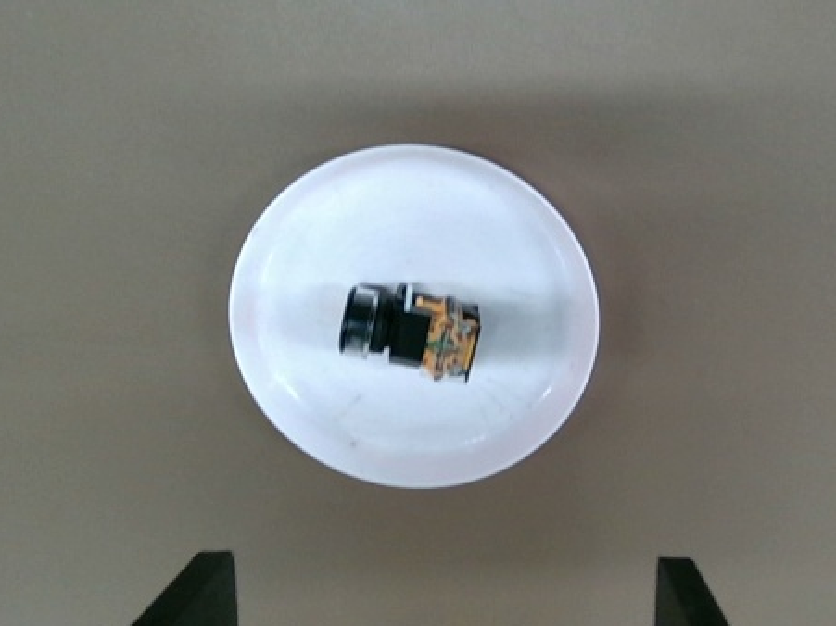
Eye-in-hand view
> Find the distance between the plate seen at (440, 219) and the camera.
around 356 mm
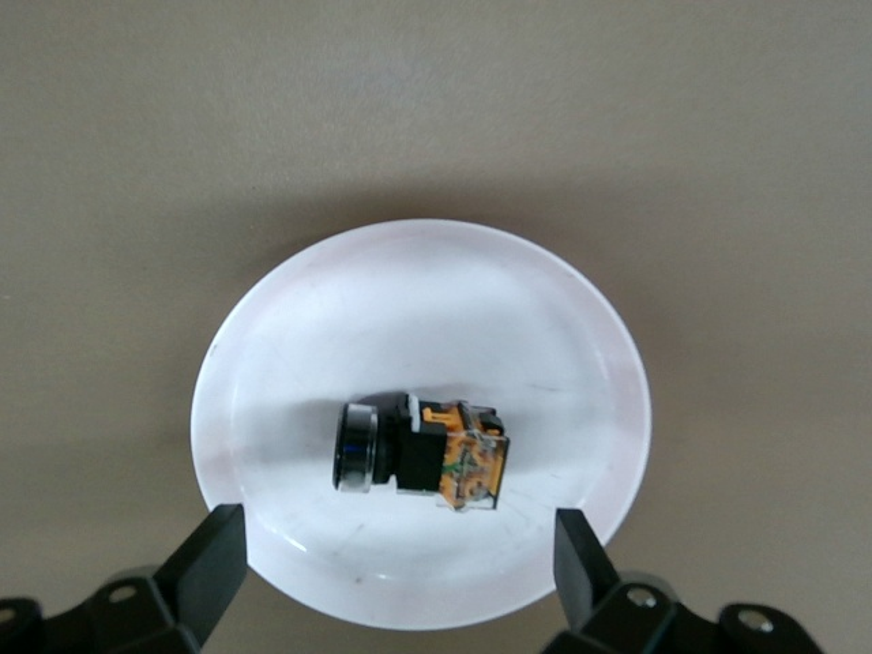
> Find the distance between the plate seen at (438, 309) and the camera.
around 213 mm
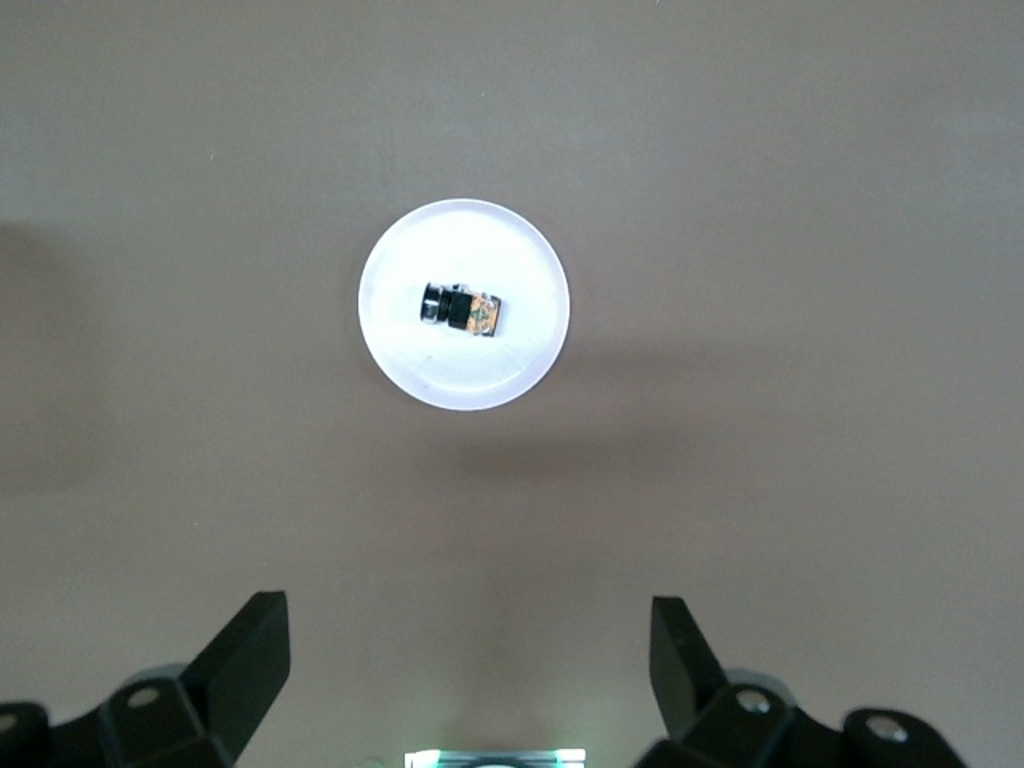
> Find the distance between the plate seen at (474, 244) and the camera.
around 545 mm
